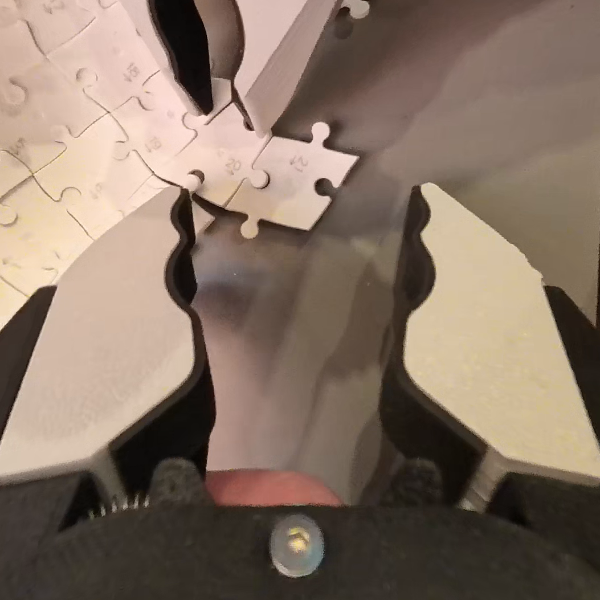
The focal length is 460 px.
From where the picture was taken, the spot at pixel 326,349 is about 0.152 m away.
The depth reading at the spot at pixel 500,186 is 0.137 m.
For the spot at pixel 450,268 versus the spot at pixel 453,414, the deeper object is the spot at pixel 450,268.
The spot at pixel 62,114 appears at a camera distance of 0.127 m.
